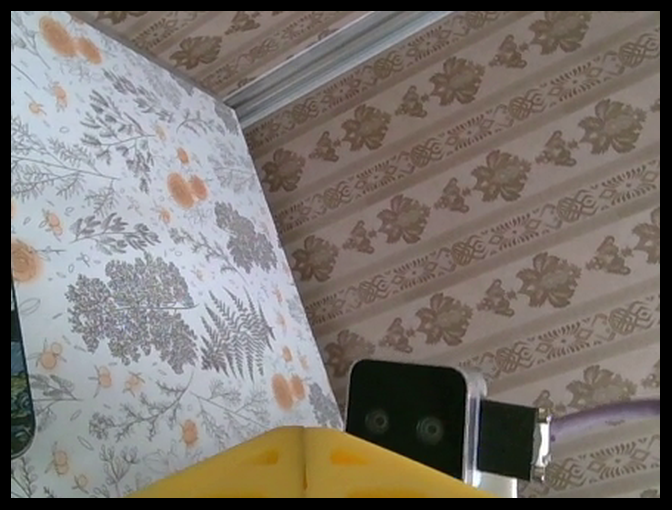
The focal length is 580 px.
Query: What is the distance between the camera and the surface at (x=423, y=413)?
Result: 19.0 cm
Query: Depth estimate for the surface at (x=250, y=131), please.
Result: 86.7 cm
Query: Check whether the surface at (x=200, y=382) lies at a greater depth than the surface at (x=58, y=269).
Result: yes
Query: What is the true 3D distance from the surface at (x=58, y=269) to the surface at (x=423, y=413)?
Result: 30.0 cm
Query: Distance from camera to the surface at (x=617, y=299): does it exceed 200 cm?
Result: no
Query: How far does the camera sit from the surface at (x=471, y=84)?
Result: 75.9 cm
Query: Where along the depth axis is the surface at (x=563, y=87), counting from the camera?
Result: 72.0 cm
